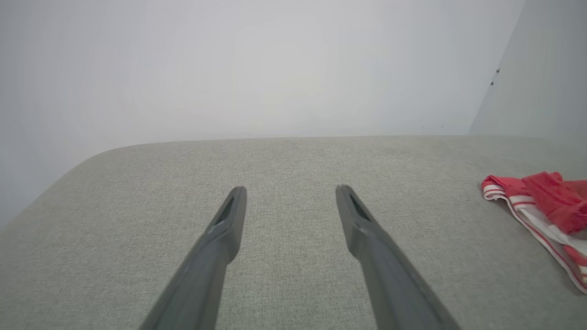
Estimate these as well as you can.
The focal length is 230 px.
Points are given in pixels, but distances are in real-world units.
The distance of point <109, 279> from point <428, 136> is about 560 millimetres.
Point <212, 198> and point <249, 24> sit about 421 millimetres from each other.
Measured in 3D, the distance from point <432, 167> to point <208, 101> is 524 millimetres.
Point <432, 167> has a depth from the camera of 355 millimetres.
